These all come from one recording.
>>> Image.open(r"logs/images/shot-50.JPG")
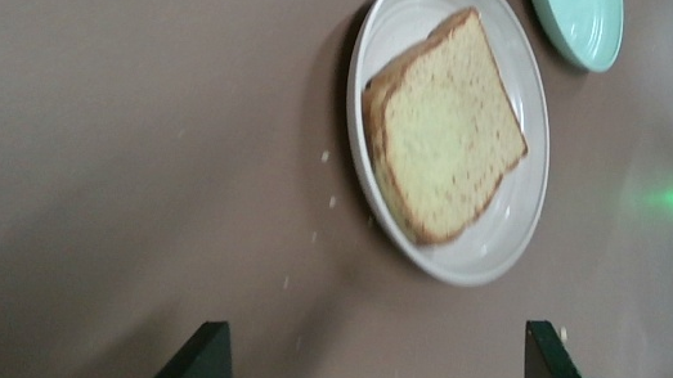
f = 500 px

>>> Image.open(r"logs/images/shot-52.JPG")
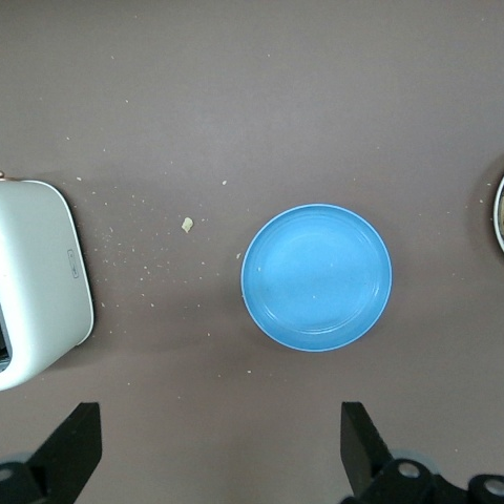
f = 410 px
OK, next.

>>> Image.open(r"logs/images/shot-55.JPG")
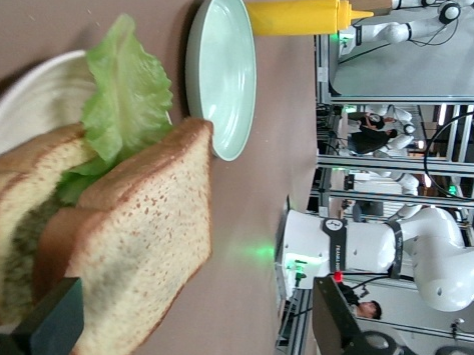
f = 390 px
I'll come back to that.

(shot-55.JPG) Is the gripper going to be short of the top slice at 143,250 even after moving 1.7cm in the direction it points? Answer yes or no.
Yes
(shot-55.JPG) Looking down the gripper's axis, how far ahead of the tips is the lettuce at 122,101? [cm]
About 7.7cm, forward only.
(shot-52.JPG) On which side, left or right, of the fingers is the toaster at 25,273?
Going by the photo, left.
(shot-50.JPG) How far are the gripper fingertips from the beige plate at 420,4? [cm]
The gap is 21.2cm.
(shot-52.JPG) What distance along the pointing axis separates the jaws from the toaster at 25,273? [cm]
The toaster at 25,273: 25.4cm.
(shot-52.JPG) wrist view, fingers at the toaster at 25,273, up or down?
Shift up.
